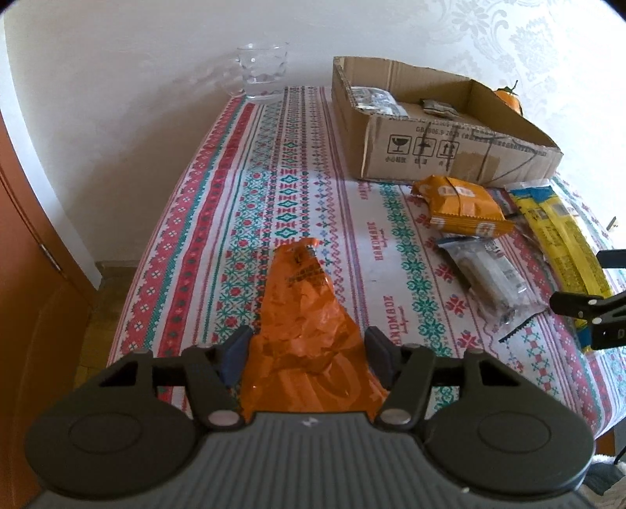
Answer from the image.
Question: Q: distance between point (x=461, y=251) and point (x=433, y=148), in centimetres?
Answer: 10.1

Question: Give an estimate of the distance between point (x=283, y=352) and point (x=525, y=258). Answer in centimetres.
Answer: 22.5

Question: Does point (x=283, y=352) or point (x=159, y=363) sit farther from the camera?
Answer: point (x=283, y=352)

Question: Is point (x=461, y=251) in excess of 9.6 cm from the lens?
Answer: yes

Question: What's the depth of point (x=433, y=148) in this frame, in centimetres?
Answer: 23.0

Question: Is it more than 40 cm from the camera to point (x=525, y=258)?
Answer: no

Question: i need the depth for point (x=220, y=47)
Answer in centimetres.
Answer: 38.2

